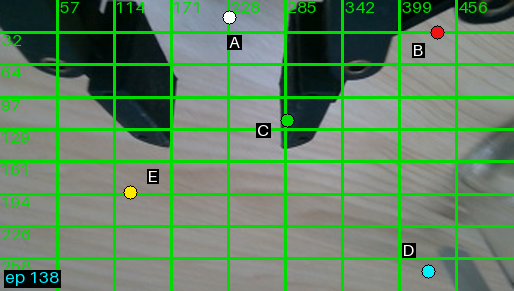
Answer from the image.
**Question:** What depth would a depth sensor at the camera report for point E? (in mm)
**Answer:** Depth: 209 mm.

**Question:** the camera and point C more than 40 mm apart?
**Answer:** Yes.

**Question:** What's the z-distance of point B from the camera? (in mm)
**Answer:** That's 140 mm.

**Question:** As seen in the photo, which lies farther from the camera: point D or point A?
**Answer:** I think point D.

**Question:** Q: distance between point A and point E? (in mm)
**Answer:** 131 mm or so.

